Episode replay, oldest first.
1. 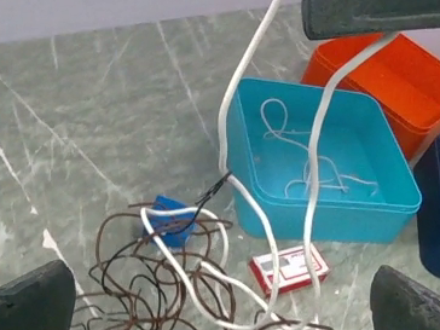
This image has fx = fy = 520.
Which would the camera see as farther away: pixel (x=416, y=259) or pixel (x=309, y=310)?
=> Pixel (x=416, y=259)
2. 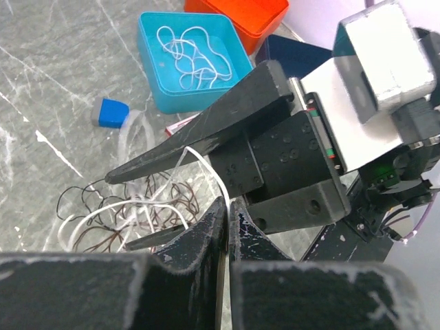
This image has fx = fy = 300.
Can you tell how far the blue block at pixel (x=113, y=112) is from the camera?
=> 48.3 cm
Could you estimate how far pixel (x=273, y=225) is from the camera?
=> 16.3 cm
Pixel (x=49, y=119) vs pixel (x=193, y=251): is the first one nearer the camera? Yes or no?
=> No
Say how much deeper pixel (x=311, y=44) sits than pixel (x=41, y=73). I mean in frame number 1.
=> 19.3 cm
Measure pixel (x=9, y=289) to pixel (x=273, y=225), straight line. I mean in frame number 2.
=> 14.1 cm
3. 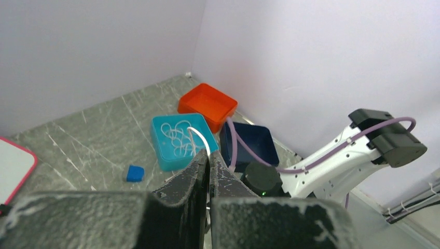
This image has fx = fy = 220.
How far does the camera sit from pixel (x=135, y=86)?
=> 88.0 cm
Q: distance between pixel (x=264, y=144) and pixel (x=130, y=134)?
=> 48.7 cm
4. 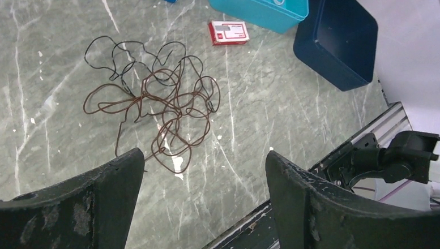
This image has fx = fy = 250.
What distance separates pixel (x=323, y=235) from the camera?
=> 7.1 cm
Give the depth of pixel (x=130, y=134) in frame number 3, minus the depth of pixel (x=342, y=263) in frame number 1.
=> 21.6 cm
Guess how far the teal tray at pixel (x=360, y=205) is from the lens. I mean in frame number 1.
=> 50.3 cm
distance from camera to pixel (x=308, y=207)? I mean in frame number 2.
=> 15.0 cm
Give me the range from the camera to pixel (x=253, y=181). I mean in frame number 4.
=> 41.3 cm
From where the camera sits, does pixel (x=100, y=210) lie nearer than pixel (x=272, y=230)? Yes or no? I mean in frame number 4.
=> Yes
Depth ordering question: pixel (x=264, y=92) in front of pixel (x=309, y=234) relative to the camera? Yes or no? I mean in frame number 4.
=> No
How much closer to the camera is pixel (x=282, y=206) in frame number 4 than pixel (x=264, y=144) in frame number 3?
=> 75.4 cm
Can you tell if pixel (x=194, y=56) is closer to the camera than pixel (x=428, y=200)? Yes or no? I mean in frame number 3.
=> No
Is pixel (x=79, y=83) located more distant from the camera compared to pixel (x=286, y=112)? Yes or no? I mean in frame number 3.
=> No
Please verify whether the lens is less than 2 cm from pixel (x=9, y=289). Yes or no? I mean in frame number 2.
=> No
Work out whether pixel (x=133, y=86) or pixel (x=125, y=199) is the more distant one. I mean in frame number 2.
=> Pixel (x=133, y=86)
